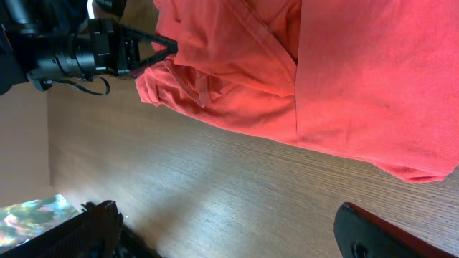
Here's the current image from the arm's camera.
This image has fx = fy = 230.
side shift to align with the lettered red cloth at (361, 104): 11.4 centimeters right
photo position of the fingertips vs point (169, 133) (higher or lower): lower
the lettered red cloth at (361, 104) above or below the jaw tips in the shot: above
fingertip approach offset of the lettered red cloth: 11.8 centimeters
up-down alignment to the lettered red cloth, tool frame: 0.7 centimeters up
